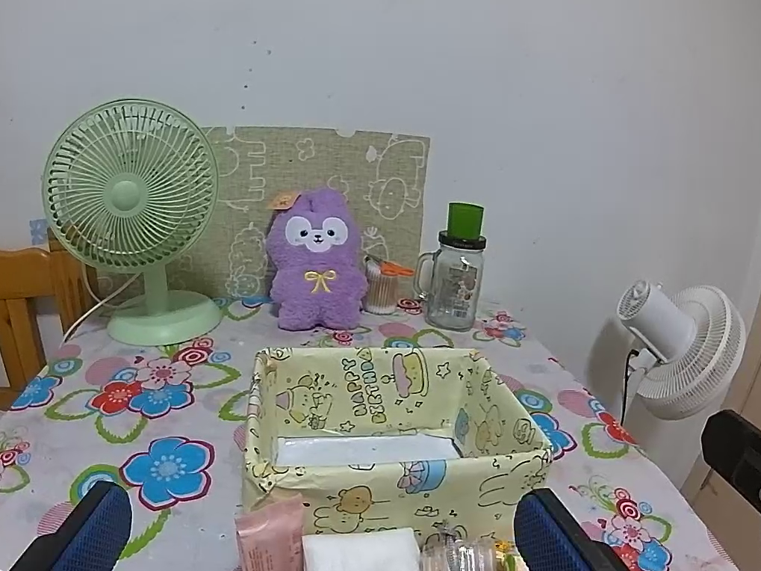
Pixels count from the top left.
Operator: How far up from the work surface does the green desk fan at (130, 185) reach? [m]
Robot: around 0.301 m
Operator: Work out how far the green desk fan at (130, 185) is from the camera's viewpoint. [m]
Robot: around 0.456 m
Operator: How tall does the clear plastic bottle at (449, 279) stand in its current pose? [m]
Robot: around 0.178 m
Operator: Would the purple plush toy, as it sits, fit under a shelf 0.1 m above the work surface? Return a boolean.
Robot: false
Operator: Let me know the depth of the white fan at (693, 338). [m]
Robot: around 0.658 m
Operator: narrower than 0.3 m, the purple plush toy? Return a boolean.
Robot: true
